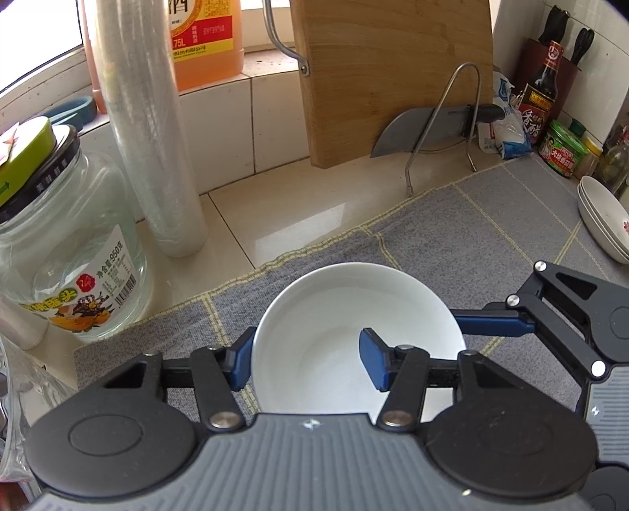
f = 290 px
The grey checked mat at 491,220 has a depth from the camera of 28.8 cm.
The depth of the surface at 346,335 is 16.7 cm.
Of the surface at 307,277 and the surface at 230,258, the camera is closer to the surface at 307,277.
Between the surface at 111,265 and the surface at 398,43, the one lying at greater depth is the surface at 398,43.
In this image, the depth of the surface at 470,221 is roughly 28.1 cm.
